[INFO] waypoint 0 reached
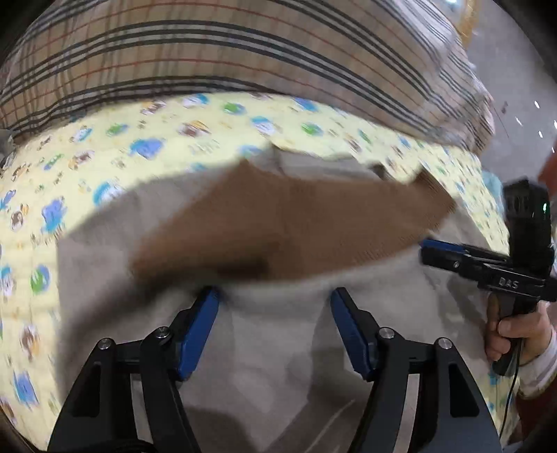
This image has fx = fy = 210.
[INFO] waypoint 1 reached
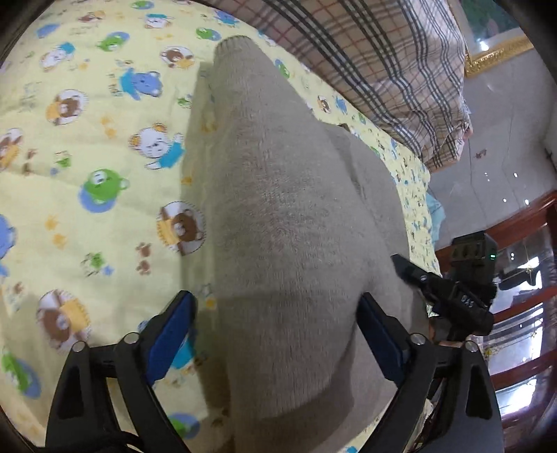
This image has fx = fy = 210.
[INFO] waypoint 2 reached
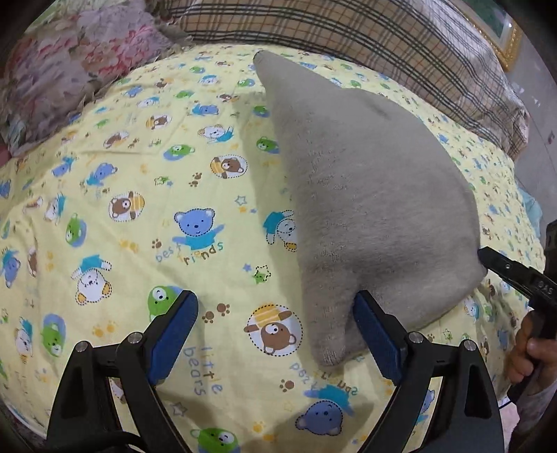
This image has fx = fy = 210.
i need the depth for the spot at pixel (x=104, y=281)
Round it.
Estimated at 10 cm.
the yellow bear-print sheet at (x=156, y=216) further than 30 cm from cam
No.
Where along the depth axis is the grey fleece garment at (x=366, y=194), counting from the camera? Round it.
Maybe 11 cm.
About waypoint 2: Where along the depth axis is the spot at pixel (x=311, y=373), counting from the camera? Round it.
I'd say 10 cm.
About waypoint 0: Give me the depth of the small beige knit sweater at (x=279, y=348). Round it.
10 cm.
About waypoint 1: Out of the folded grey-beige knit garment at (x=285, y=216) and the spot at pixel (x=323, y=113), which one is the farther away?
The spot at pixel (x=323, y=113) is deeper.
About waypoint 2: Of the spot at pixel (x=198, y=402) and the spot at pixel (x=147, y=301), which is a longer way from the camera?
The spot at pixel (x=147, y=301) is farther.
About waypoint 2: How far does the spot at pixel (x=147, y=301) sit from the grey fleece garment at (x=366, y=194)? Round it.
Roughly 14 cm in a straight line.
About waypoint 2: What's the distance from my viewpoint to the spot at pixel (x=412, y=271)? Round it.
10 cm from the camera.
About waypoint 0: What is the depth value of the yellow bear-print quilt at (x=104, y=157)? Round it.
Looks like 15 cm.
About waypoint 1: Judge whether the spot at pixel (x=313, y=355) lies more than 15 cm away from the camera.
No.
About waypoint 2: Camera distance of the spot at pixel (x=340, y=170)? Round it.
Roughly 12 cm from the viewpoint.
